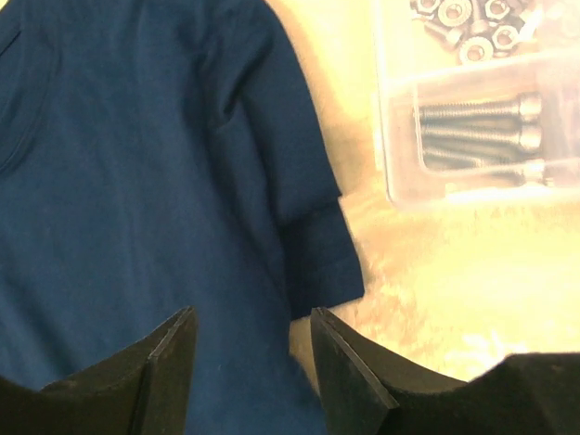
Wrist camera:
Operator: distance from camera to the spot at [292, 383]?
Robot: Depth: 20.6 centimeters.
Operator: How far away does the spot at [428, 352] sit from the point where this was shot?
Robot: The depth is 19.4 centimeters.
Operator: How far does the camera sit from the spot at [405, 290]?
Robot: Approximately 19.5 centimeters.
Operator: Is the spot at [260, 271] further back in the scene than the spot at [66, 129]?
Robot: No.
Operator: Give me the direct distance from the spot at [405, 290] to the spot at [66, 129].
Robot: Approximately 21.3 centimeters.
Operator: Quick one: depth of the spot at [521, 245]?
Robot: Close to 18.2 centimeters.
